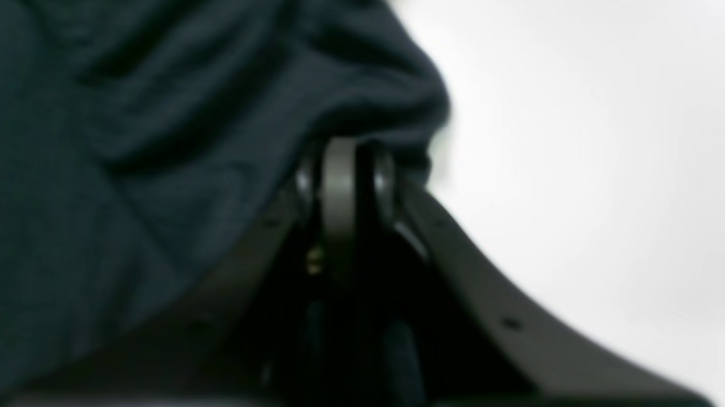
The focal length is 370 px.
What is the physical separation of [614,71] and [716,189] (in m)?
0.040

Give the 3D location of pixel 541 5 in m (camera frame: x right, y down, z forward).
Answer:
(0.051, -0.057, 0.107)

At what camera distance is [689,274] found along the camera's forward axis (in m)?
0.095

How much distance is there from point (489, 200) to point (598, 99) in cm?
4.2

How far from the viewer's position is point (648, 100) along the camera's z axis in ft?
0.333

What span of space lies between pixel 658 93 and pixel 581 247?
4.8 centimetres

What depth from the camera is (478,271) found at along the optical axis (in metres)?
0.070

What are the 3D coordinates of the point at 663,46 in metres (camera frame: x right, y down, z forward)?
(0.084, -0.044, 0.104)

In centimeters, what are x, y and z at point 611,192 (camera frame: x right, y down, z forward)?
(6.5, -0.3, 9.8)

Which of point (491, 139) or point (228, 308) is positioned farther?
point (491, 139)

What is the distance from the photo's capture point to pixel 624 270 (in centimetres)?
9.5

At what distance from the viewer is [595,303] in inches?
3.71

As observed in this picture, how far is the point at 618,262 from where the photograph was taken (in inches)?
3.76

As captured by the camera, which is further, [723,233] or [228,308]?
[723,233]

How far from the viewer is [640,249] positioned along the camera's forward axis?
9.6 centimetres

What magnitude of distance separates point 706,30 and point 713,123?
28mm

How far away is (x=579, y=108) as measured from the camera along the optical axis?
102 mm

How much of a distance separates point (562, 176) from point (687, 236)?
3.4 centimetres

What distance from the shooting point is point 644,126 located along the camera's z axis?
0.100 m

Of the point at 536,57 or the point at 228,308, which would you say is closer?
the point at 228,308

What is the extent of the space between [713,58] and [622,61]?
2.5 centimetres
